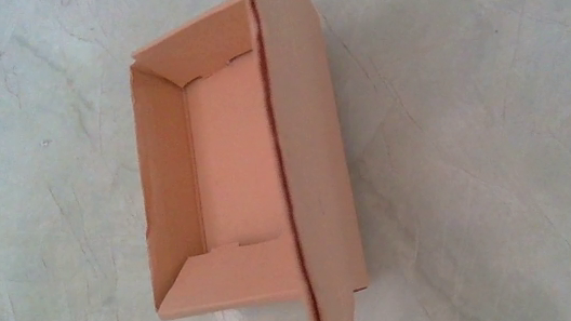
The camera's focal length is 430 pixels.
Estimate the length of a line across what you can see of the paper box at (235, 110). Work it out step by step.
Real span ≈ 14.9 cm
Opposite edges: (221, 5), (262, 302)
Apparent span = √((262 - 221)² + (302 - 5)²) = 300 px
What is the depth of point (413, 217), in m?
0.227
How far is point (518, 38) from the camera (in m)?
0.220
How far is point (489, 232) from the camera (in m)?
0.215
